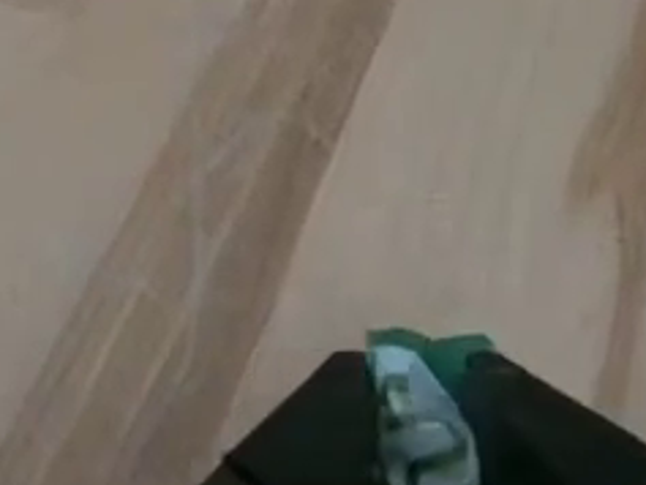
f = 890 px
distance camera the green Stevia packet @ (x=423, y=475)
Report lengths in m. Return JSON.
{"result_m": 0.090}
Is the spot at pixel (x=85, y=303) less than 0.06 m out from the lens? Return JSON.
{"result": false}
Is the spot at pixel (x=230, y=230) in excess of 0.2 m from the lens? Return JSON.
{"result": false}
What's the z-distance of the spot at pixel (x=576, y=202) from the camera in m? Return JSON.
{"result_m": 0.119}
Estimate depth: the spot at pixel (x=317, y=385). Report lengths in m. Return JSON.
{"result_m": 0.094}
